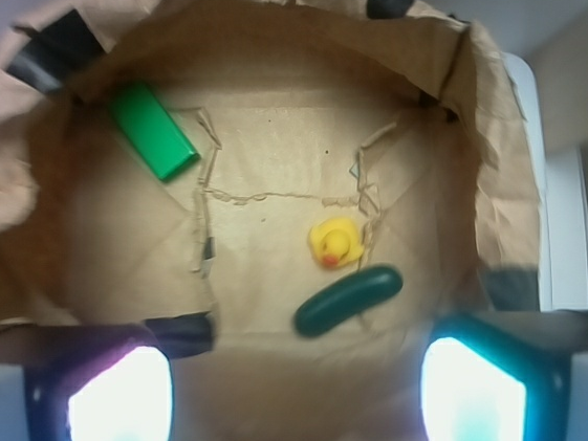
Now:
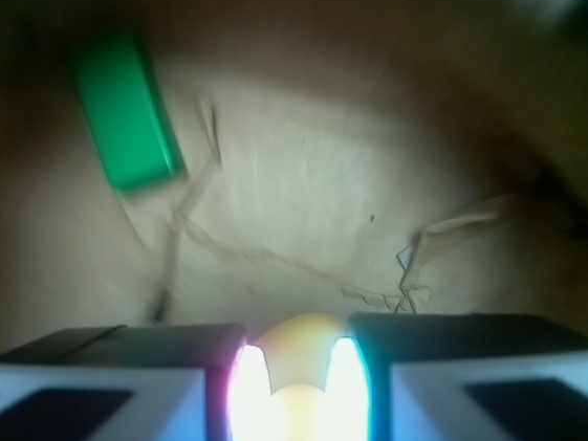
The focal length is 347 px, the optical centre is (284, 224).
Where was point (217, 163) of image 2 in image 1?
[219, 147]
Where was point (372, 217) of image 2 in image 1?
[327, 151]
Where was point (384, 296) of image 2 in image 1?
[349, 198]
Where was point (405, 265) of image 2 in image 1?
[356, 175]
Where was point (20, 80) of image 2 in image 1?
[74, 130]
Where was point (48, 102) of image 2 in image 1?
[97, 140]
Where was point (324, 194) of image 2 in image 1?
[292, 146]
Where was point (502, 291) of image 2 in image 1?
[423, 172]
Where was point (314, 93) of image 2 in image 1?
[267, 86]
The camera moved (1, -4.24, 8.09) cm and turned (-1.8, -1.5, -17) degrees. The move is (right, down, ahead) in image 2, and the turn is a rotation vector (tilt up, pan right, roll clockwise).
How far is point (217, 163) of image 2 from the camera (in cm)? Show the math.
Same point in image 1: (219, 147)
Lens distortion: small
With the camera's turn undone = (219, 147) rotated by (1.8, 1.5, 17) degrees = (255, 122)
Disparity in y = 122 - 163 = -41 px
Pixels from centre = 122 - 224 = -102 px
Depth = (focal length * move down - pixels from centre * move ahead) / disparity = (347 * (-4.24) - (-102) * 8.09) / (-41) = (-1471.28 - (-825.18)) / (-41) = -646.1 / (-41) = 15.8 cm
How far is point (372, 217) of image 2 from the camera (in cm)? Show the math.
Same point in image 1: (327, 151)
Lens distortion: small
With the camera's turn undone = (327, 151) rotated by (1.8, 1.5, 17) degrees = (358, 157)
Disparity in y = 157 - 217 = -60 px
Pixels from centre = 157 - 224 = -67 px
Depth = (focal length * move down - pixels from centre * move ahead) / disparity = (347 * (-4.24) - (-67) * 8.09) / (-60) = (-1471.28 - (-542.03)) / (-60) = -929.25 / (-60) = 15.5 cm
